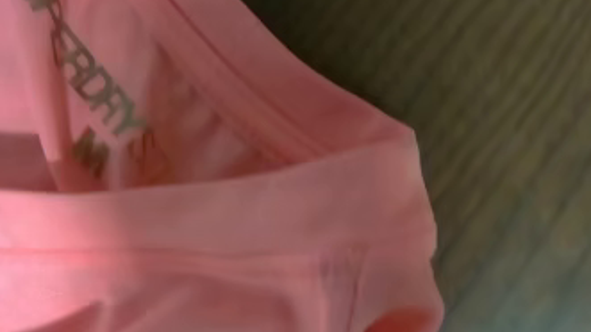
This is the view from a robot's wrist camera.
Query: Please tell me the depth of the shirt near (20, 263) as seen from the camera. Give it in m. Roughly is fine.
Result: Roughly 0.13 m
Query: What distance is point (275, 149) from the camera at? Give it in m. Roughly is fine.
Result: Roughly 0.13 m
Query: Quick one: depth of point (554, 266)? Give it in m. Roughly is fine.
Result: Roughly 0.13 m
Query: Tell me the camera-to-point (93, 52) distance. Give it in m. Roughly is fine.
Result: Roughly 0.13 m
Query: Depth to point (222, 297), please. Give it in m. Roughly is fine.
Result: Roughly 0.12 m
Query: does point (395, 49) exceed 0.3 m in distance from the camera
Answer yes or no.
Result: No
